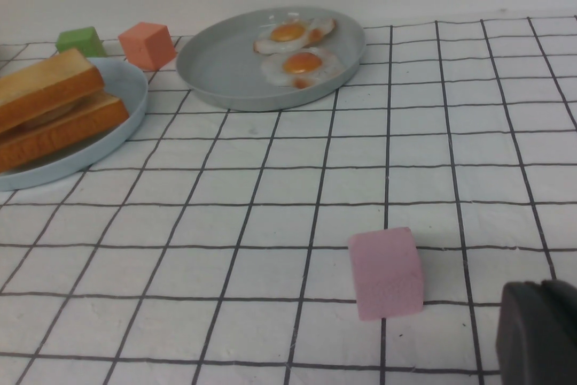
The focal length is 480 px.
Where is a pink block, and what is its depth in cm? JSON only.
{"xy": [383, 253], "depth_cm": 25.3}
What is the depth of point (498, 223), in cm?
31.2
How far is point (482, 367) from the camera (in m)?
0.243
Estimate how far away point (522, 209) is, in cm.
31.9
